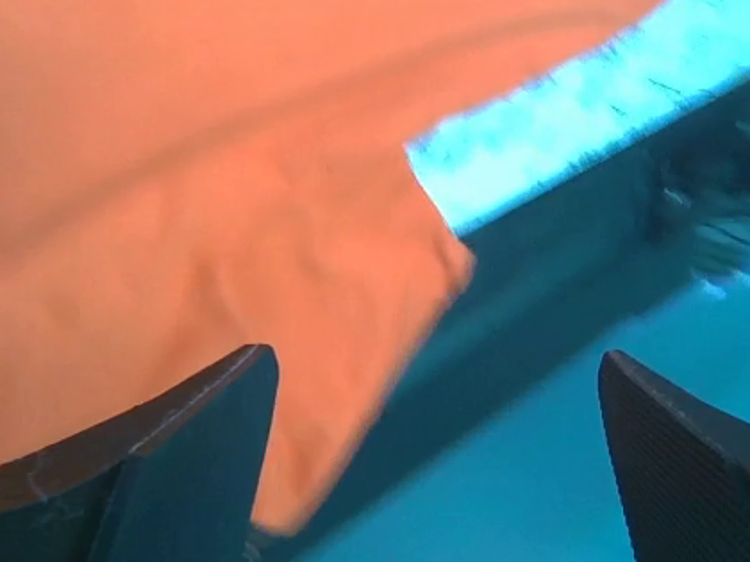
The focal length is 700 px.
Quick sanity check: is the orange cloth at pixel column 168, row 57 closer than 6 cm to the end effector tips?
no

